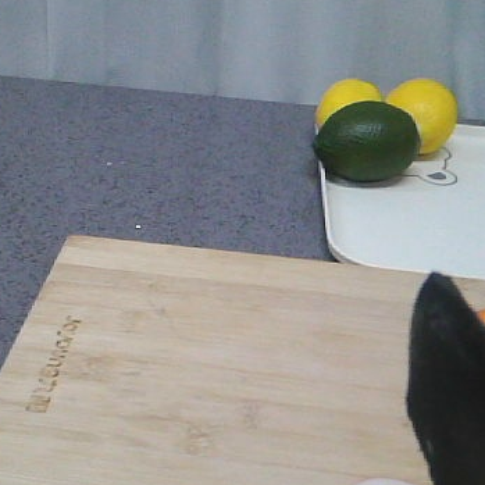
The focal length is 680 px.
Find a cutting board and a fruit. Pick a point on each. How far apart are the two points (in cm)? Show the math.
Cutting board: pixel (191, 400), depth ≈ 34.0 cm
Fruit: pixel (366, 143), depth ≈ 54.9 cm
Offset across the image ≈ 20.1 cm
Depth offset = 54.9 − 34.0 = 20.9 cm
Distance = √(offset across the image² + depth offset²) = √(20.1² + 20.9²) = 29.0 cm
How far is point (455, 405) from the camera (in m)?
0.09
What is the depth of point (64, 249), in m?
0.45
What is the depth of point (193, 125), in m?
0.67
